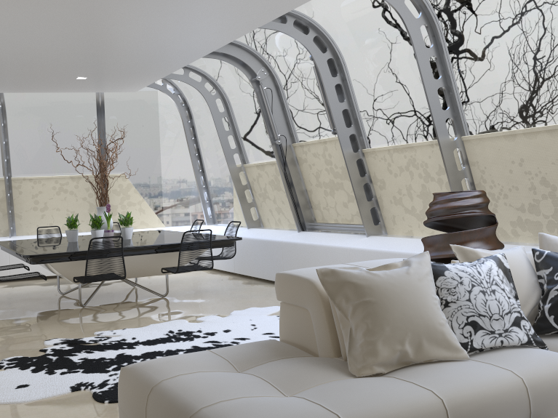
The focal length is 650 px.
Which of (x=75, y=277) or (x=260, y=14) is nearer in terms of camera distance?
(x=260, y=14)

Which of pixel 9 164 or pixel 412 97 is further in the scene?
pixel 9 164

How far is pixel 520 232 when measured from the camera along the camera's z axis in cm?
585

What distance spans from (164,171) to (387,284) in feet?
29.2

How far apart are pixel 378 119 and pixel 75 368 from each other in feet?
13.2

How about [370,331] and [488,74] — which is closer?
[370,331]

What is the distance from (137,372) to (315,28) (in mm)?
4976

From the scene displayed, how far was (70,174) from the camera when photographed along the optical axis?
11078 millimetres

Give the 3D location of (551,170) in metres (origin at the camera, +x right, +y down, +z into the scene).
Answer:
(2.25, -0.32, 5.34)

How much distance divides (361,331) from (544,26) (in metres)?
3.32

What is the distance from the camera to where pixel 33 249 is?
733 cm

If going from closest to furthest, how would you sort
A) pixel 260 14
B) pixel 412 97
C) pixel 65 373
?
1. pixel 65 373
2. pixel 260 14
3. pixel 412 97

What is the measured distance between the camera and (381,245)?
22.9 feet

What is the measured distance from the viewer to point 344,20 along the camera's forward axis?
22.1 ft

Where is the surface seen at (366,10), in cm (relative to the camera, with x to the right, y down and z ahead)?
(87, -198, 639)

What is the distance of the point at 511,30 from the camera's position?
17.3ft

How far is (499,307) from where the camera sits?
315 centimetres

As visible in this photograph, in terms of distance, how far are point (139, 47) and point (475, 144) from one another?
3614 mm

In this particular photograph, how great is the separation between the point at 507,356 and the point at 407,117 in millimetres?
4015

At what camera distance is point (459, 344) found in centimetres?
300

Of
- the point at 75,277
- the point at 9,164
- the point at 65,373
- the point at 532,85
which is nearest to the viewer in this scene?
the point at 65,373

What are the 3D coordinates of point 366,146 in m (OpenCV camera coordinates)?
(1.00, -0.72, 7.38)

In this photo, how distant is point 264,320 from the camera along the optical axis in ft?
21.2
